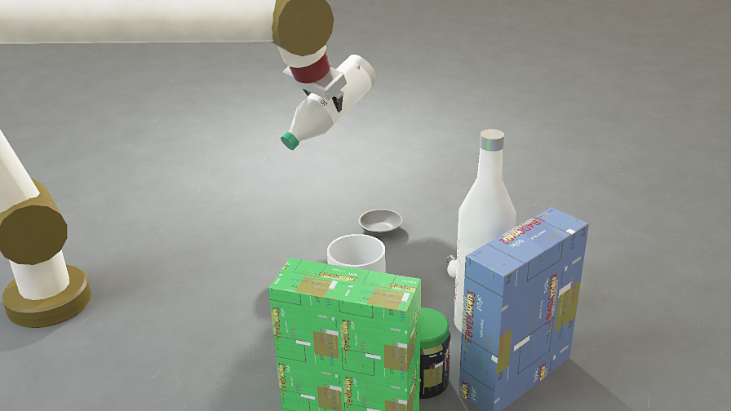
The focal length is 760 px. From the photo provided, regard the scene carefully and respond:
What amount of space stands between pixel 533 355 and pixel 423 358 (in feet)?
0.47

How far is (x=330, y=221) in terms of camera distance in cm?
136.3

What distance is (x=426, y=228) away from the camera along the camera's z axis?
1.33 meters

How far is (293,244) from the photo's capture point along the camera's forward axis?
1.30 meters

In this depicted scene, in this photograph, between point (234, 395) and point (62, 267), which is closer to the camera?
point (234, 395)

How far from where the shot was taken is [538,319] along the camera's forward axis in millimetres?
929

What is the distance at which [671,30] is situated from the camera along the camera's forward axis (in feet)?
7.46

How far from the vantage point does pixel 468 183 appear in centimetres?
147.5

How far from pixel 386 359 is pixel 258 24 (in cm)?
53.0

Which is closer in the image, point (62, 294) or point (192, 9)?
point (192, 9)

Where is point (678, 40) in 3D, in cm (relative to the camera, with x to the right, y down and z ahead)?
(90.7, -47.9, 219.2)

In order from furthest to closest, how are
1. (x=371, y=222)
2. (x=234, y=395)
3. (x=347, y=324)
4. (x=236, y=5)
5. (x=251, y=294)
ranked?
(x=371, y=222)
(x=251, y=294)
(x=236, y=5)
(x=234, y=395)
(x=347, y=324)

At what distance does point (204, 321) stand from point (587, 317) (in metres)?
0.57

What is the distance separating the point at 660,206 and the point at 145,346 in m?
0.93

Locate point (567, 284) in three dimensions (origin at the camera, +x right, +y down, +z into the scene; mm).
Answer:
(253, 99, 947)

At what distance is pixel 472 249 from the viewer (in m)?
1.01

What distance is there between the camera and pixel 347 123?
5.699ft
